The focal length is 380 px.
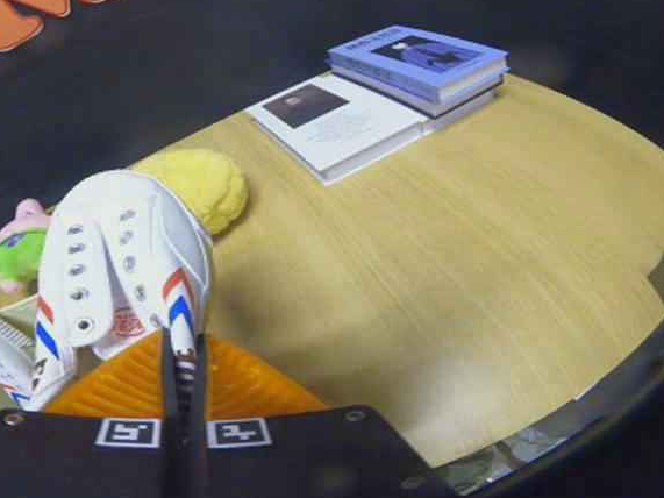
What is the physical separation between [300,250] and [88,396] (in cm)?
34.7

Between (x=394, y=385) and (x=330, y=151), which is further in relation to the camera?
(x=330, y=151)

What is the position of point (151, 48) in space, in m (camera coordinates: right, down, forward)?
(-0.320, -0.449, 0.579)

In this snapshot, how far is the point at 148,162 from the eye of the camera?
46.0 centimetres

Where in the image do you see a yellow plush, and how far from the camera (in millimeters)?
(204, 187), 404 millimeters

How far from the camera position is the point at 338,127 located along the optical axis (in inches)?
20.42

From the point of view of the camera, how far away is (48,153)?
0.62m

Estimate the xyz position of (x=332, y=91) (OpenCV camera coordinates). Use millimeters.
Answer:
(16, -298, 598)

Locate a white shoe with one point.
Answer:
(128, 265)

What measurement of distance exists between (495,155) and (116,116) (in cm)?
70.6

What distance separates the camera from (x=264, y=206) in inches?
19.24

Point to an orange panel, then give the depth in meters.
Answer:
(130, 388), 0.092 meters

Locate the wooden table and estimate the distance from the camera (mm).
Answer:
[455, 282], 361 mm

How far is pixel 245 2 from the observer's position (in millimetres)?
602

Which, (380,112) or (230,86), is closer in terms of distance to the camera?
(380,112)

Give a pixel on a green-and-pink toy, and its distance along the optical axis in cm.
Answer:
(20, 249), 39.9 cm

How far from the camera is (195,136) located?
673 millimetres

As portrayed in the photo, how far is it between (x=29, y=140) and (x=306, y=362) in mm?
743

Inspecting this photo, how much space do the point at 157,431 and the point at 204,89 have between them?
0.79 metres

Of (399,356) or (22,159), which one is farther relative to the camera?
(22,159)

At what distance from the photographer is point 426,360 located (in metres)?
0.32

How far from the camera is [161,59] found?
606mm
